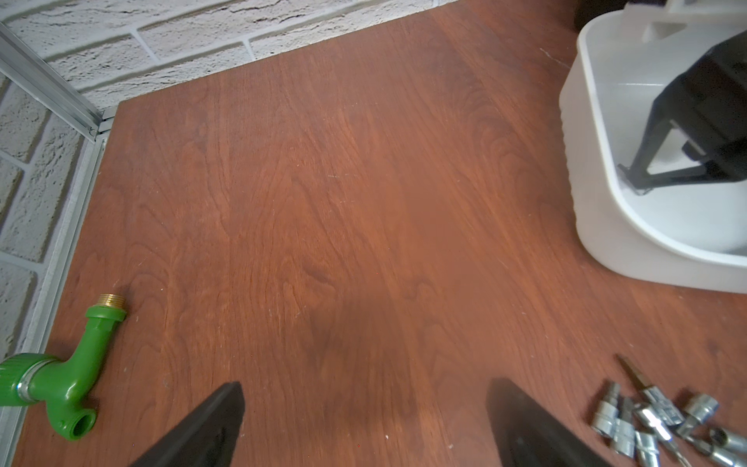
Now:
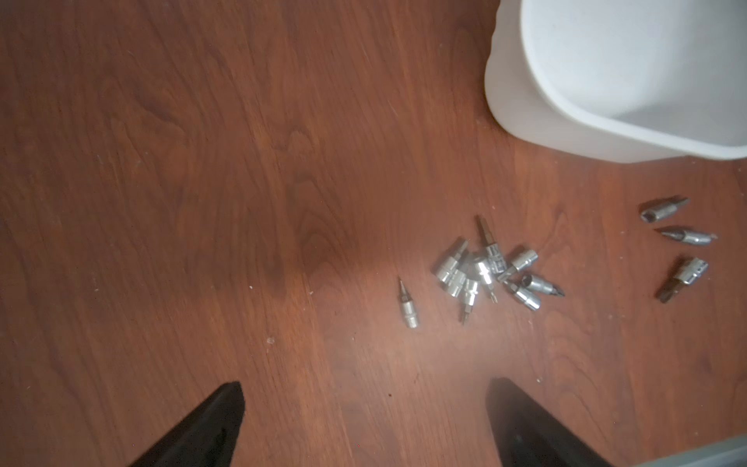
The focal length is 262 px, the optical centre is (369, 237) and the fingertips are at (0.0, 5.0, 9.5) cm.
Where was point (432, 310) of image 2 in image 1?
out of view
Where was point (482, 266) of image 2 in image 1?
[649, 415]
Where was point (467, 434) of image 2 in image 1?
out of view
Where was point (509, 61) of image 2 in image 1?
[607, 221]
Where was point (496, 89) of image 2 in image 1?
[596, 240]
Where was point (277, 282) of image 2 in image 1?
[413, 430]
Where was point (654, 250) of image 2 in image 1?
out of view
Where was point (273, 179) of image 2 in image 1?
[405, 324]
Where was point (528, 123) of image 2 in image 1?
[641, 264]
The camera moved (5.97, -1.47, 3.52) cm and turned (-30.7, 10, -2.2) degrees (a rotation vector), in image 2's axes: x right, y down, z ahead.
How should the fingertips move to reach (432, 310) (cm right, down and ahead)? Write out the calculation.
In image 1: out of view, so can't triangulate
Depth by eye: about 20.1 cm
Right of the camera: about 4.9 cm
Down from the camera: about 5.2 cm
From the fingertips = (right, down, depth) - fingertips = (4.9, 5.2, 20.1) - (0.0, 5.0, 9.5) = (4.9, 0.2, 10.6) cm
Would closing now pinch that exact spot? no
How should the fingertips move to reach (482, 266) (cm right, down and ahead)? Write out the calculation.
In image 1: (649, 415)
Lens distortion: small, but non-square pixels can throw off triangulation
Depth by eye: about 19.4 cm
Right of the camera: about 8.4 cm
Down from the camera: about 2.0 cm
From the fingertips = (right, down, depth) - fingertips = (8.4, 2.0, 19.4) - (0.0, 5.0, 9.5) = (8.4, -3.0, 9.9) cm
Would closing now pinch that exact spot? no
